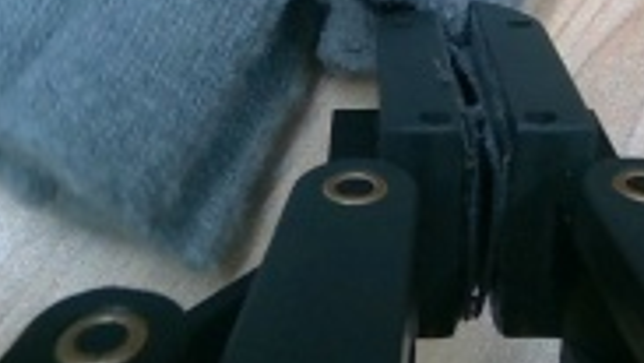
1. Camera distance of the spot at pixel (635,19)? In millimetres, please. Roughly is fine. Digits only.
121
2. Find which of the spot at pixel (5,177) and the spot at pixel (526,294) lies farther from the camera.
spot at pixel (5,177)
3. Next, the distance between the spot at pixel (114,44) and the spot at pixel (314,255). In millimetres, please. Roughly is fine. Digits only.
49
